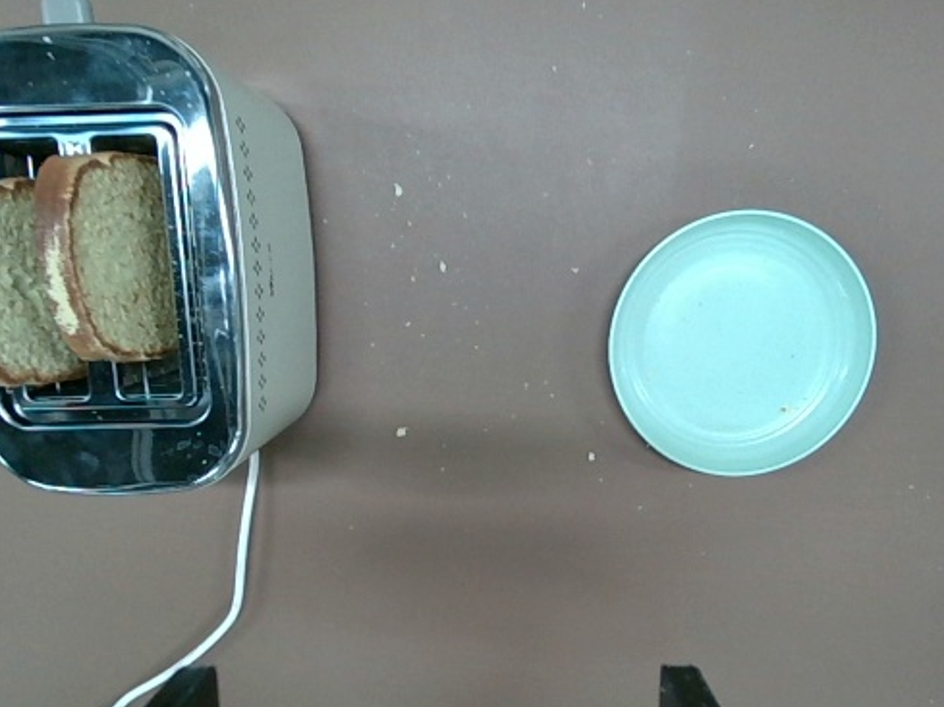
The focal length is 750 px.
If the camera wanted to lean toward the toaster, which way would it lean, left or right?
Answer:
left
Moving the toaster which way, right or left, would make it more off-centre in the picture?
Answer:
left
